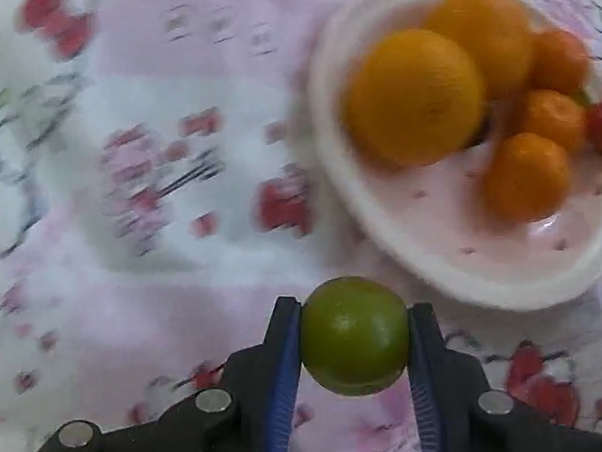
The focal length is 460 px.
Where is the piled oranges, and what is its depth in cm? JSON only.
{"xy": [414, 96], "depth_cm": 18.7}
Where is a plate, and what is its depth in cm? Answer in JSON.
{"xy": [506, 276], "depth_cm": 21.3}
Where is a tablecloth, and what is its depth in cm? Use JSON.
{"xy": [64, 137], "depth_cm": 16.6}
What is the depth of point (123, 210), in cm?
17.1
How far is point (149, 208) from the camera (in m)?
0.176
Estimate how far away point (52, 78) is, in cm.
16.6
